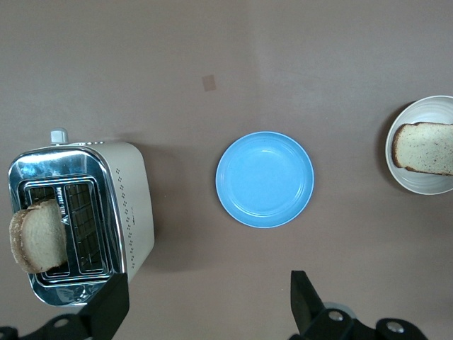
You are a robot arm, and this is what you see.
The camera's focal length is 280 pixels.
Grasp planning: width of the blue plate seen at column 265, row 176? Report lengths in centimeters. Maybe 20.0 centimeters.
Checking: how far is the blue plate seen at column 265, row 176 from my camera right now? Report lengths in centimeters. I'd say 57.1 centimeters.
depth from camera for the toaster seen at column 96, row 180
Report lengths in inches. Maybe 15.6 inches.
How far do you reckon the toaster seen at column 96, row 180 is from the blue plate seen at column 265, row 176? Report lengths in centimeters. Just about 32.0 centimeters.
